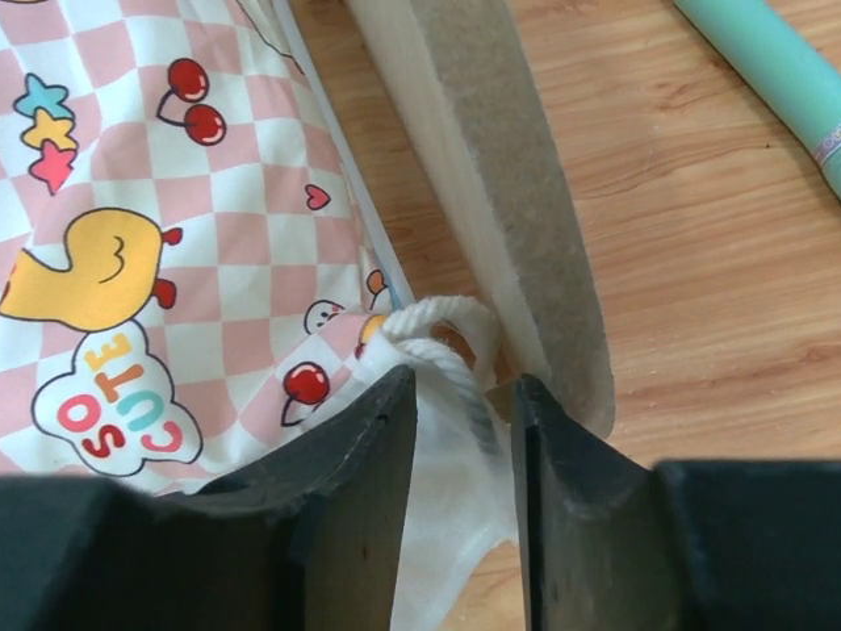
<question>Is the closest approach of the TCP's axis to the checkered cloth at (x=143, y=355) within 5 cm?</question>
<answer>No</answer>
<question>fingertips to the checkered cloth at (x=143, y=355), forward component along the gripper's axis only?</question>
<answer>6 mm from the fingertips.</answer>
